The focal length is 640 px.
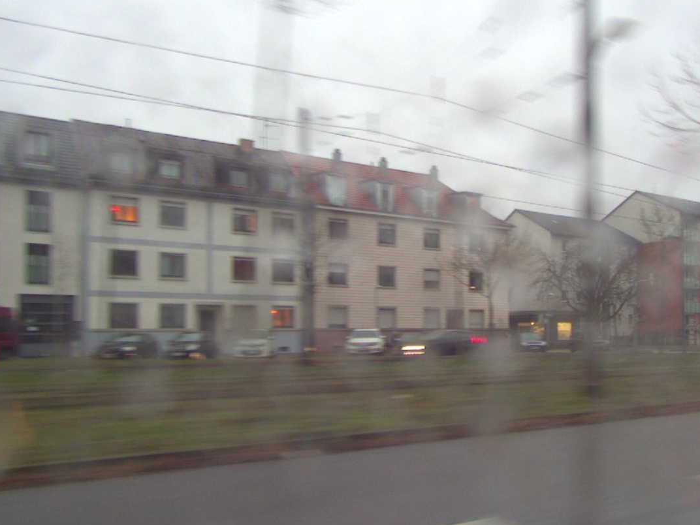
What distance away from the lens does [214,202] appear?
4157cm

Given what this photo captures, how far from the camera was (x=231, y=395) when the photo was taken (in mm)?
10559

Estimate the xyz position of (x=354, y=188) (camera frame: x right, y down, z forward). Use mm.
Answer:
(346, -5270, 48866)

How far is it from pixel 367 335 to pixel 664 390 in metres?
22.8

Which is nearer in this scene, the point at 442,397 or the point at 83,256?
the point at 442,397

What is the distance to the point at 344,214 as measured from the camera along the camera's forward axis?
46.6 meters

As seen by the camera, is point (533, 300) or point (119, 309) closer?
point (119, 309)

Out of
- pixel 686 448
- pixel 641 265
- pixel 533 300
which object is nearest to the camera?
pixel 686 448

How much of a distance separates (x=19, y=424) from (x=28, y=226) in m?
31.9

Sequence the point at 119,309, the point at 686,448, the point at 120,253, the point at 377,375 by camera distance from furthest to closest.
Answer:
the point at 119,309 → the point at 120,253 → the point at 377,375 → the point at 686,448

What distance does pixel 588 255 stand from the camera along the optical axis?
11.3 metres

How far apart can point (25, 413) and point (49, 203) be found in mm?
31250

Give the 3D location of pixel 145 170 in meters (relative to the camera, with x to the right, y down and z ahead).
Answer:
(-12.39, -5.28, 40.04)

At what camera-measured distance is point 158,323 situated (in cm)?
3906

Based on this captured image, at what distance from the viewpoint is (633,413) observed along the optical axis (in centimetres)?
1024

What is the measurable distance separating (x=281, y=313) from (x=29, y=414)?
35.5m

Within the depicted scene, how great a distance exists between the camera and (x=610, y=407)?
9980 millimetres

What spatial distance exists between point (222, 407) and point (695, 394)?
27.5 feet

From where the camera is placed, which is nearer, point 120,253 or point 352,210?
point 120,253

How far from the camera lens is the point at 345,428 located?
24.6 feet

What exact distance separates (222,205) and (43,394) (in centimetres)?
3185

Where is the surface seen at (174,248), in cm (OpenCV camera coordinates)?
(-1080, -77, 4012)

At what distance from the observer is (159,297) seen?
129 feet
